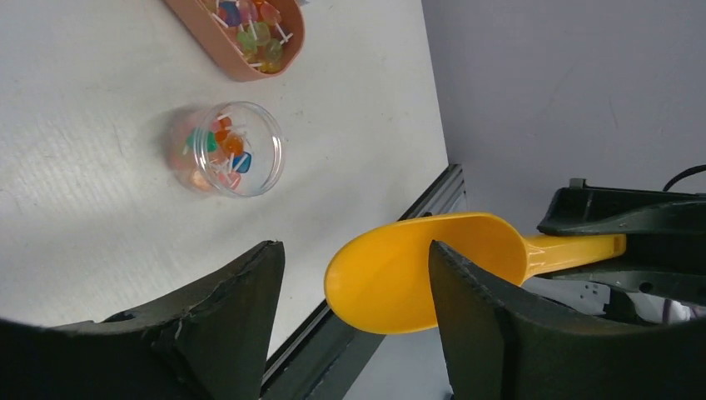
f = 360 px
Q: Tell me by how much the surface at (358,174) is farther from the camera than the surface at (507,376).
A: approx. 47.0cm
Q: The surface at (183,362) or the surface at (283,317): which one is farther away from the camera?
A: the surface at (283,317)
Q: Check whether the distance from the camera to the surface at (452,233) is below 10cm. Answer yes or no.
A: no
